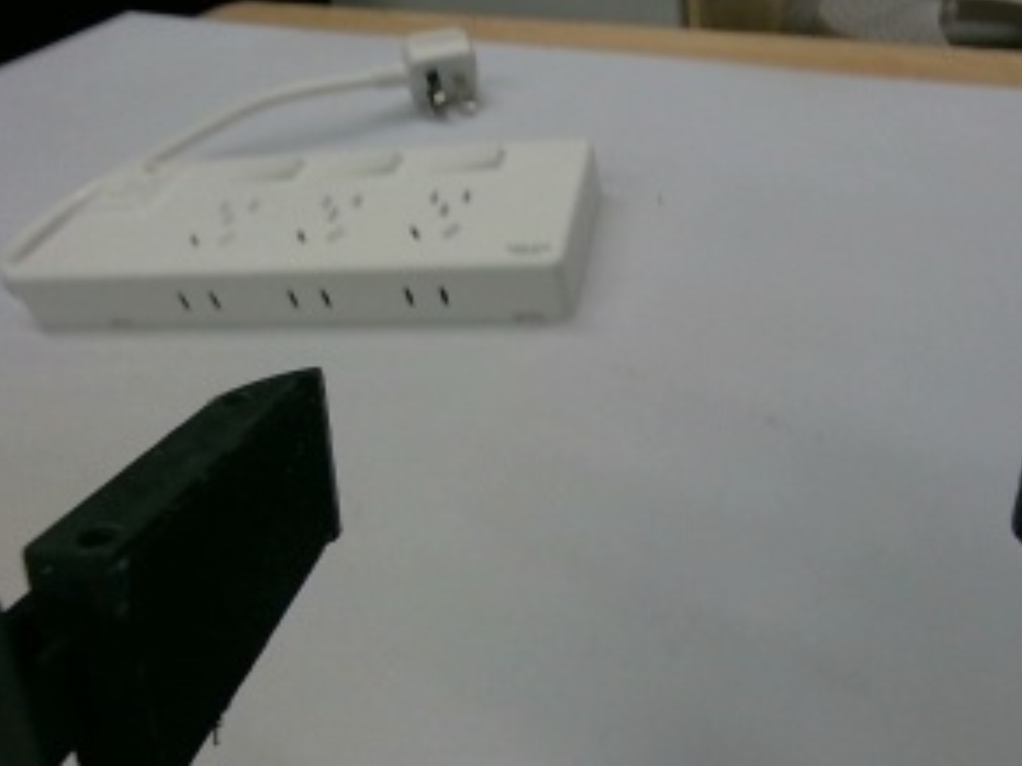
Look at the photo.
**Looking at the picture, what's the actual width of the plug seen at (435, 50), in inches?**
1.4 in

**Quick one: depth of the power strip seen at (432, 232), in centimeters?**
26.6 cm

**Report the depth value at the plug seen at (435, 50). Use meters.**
0.382 m

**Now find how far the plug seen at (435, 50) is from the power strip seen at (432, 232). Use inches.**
6.3 in

